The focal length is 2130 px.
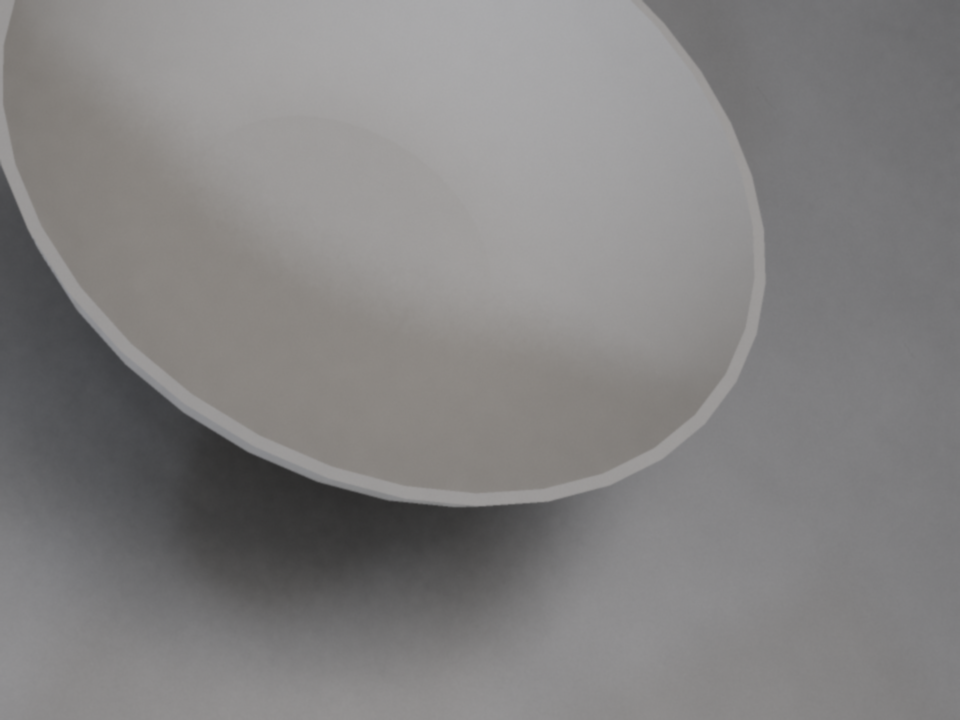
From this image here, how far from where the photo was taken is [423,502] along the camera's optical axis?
44.3 cm

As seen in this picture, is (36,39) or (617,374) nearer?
(36,39)

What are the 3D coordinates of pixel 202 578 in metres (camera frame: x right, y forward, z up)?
(-0.060, 0.461, -0.047)

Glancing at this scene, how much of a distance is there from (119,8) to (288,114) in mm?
52

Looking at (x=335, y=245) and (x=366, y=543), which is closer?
(x=366, y=543)

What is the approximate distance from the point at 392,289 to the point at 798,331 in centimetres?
12.0

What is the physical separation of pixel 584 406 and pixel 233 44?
0.422 ft

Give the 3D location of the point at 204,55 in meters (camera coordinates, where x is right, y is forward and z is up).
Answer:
(-0.068, 0.528, 0.076)

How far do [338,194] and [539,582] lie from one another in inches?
4.35

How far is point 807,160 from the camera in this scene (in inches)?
24.05

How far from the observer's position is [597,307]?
52.9cm

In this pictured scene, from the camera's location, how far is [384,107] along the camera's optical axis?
0.550 m

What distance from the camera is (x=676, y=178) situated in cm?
53.7

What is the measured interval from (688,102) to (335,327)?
0.359 ft

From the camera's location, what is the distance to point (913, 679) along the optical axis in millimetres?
523

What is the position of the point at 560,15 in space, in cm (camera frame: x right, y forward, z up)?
(2.1, 55.2, 8.9)

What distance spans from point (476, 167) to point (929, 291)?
141mm

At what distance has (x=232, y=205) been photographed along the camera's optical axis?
1.687 feet

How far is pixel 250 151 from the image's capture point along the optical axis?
525 mm

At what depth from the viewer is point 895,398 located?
57.3 centimetres
